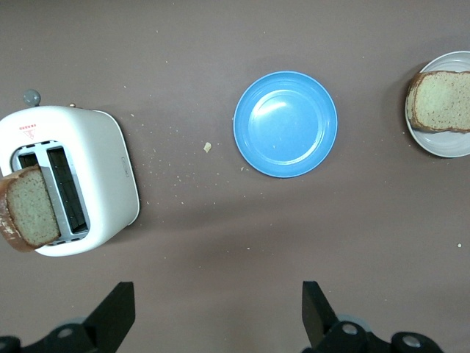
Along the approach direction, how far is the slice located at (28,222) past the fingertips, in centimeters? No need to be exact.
About 20 cm.
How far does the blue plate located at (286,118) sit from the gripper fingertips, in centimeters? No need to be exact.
About 44 cm.
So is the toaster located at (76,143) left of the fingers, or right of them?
Left.
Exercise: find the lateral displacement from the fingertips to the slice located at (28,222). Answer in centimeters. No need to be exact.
Left 26 cm.
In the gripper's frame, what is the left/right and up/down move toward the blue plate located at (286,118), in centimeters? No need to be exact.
Right 11 cm, then up 15 cm.
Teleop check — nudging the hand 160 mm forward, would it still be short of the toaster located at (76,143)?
Yes.
